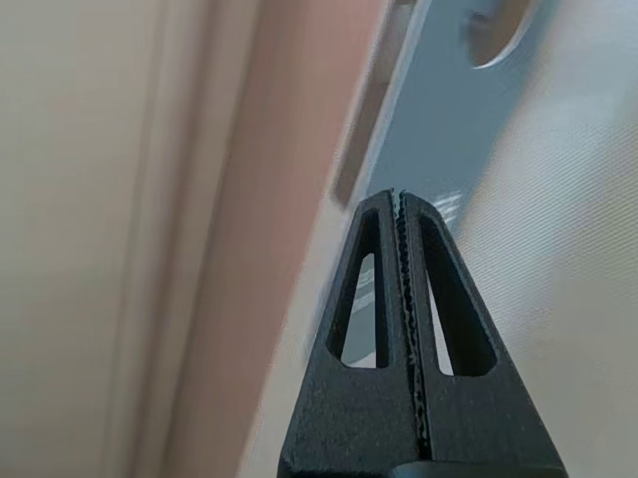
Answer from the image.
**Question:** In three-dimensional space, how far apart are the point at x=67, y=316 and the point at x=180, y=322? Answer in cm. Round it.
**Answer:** Approximately 14 centimetres.

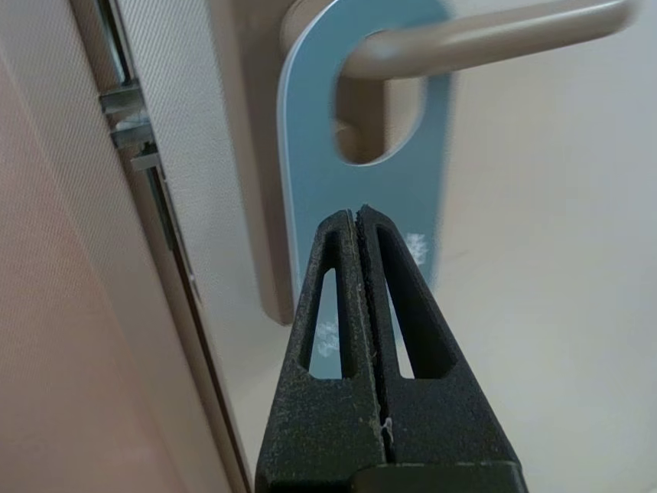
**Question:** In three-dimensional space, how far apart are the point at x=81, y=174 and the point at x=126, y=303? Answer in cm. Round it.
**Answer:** Approximately 9 centimetres.

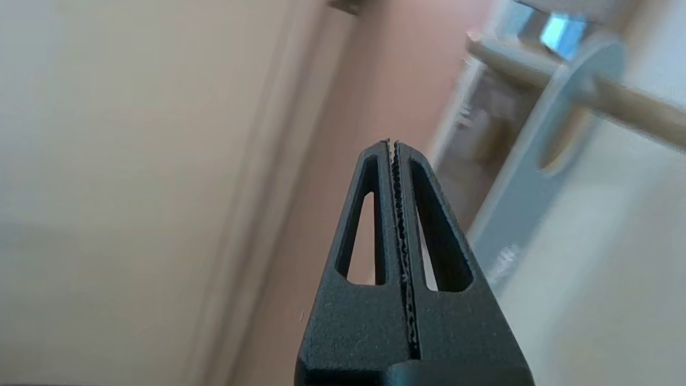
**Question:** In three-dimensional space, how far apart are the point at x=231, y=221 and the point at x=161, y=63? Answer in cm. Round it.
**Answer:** Approximately 25 centimetres.

